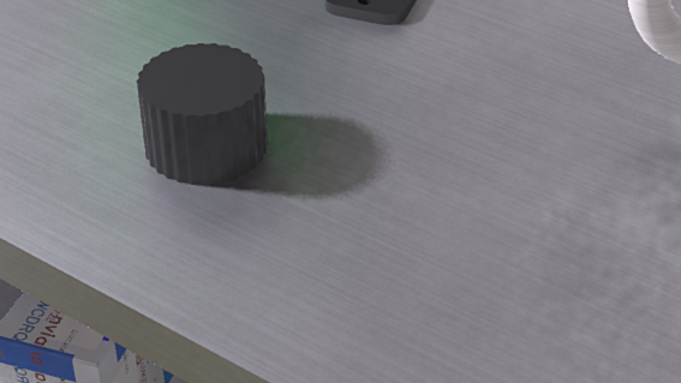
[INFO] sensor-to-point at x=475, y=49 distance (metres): 0.360
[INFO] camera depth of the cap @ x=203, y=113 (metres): 0.303
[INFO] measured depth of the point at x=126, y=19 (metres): 0.371
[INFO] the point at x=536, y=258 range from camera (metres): 0.296
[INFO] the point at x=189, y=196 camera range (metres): 0.313
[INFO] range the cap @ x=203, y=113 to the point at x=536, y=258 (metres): 0.082
